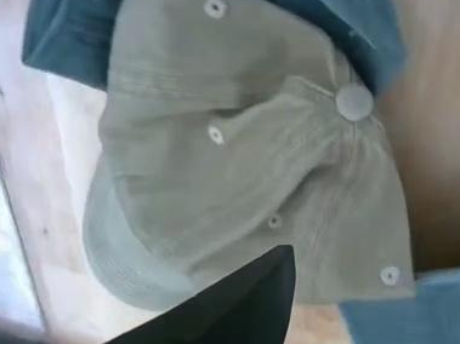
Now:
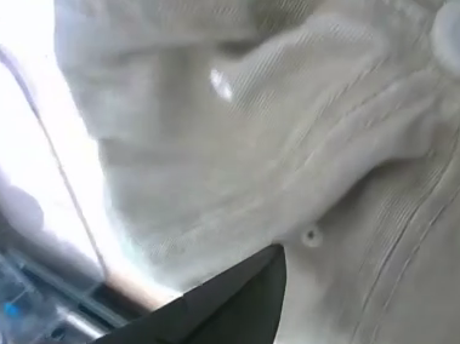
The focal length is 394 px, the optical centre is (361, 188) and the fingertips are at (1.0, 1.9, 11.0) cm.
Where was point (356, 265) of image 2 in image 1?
[305, 227]
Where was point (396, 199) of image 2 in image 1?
[327, 184]
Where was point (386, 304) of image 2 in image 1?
[325, 243]
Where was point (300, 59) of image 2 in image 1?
[268, 118]
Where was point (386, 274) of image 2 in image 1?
[324, 227]
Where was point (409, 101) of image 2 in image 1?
[327, 134]
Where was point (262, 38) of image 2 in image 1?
[244, 107]
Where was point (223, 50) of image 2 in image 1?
[217, 114]
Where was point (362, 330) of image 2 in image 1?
[313, 259]
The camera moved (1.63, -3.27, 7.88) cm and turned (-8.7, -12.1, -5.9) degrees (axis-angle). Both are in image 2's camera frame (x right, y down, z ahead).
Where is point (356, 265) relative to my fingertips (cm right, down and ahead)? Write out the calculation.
Same point in image 1: (305, 227)
Lens distortion: small
With the camera's turn undone = (305, 227) rotated by (8.7, 12.1, 5.9) degrees = (388, 165)
Disparity in y = 165 - 265 = -100 px
Pixels from centre = 165 - 188 = -23 px
Depth = (focal length × move down - pixels from centre × move ahead) / disparity = (394 × (-3.27) - (-23) × 7.88) / (-100) = (-1288.38 - (-181.24)) / (-100) = -1107.14 / (-100) = 11.1 cm
Right of the camera = (x - centre x) × depth / focal length = (356 - 361) × 11.1 / 394 = -0.1 cm
Down from the camera = (y - centre y) × depth / focal length = (265 - 188) × 11.1 / 394 = 2.2 cm
From the fingertips = (right, down, depth) - fingertips = (-0.1, 2.2, 11.1) - (1.0, 1.9, 11.0) = (-1.1, 0.3, 0.1) cm
Would the fingertips close on that exact spot? yes
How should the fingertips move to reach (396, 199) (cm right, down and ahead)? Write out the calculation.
Same point in image 1: (327, 184)
Lens distortion: small
With the camera's turn undone = (327, 184) rotated by (8.7, 12.1, 5.9) degrees = (414, 124)
Disparity in y = 124 - 199 = -75 px
Pixels from centre = 124 - 188 = -64 px
Depth = (focal length × move down - pixels from centre × move ahead) / disparity = (394 × (-3.27) - (-64) × 7.88) / (-75) = (-1288.38 - (-504.32)) / (-75) = -784.06 / (-75) = 10.5 cm
Right of the camera = (x - centre x) × depth / focal length = (396 - 361) × 10.5 / 394 = 0.9 cm
Down from the camera = (y - centre y) × depth / focal length = (199 - 188) × 10.5 / 394 = 0.3 cm
From the fingertips = (right, down, depth) - fingertips = (0.9, 0.3, 10.5) - (1.0, 1.9, 11.0) = (-0.1, -1.6, -0.5) cm
Would the fingertips close on that exact spot? maybe
